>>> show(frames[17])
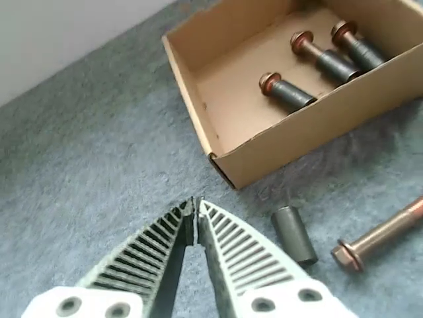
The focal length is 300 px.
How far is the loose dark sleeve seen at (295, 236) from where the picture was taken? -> about 178 mm
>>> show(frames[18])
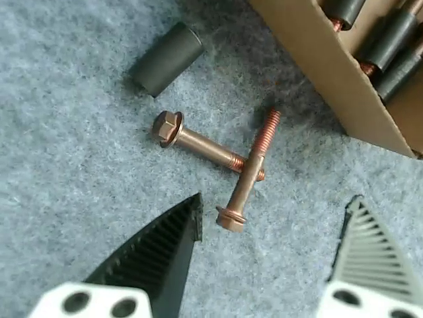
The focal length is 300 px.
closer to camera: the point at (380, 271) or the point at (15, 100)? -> the point at (380, 271)
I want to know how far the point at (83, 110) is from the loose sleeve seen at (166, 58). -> about 48 mm
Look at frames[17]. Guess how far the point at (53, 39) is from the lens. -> about 416 mm
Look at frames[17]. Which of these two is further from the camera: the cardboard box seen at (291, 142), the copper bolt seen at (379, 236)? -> the cardboard box
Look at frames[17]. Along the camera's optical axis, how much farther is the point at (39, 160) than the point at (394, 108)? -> about 164 mm
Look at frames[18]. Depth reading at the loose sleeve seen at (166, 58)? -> about 139 mm
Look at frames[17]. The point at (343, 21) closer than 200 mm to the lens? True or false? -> false
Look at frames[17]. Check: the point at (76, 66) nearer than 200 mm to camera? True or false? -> false
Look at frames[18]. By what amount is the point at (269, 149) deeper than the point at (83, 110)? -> about 42 mm
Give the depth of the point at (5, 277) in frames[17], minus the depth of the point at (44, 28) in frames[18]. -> 160 mm
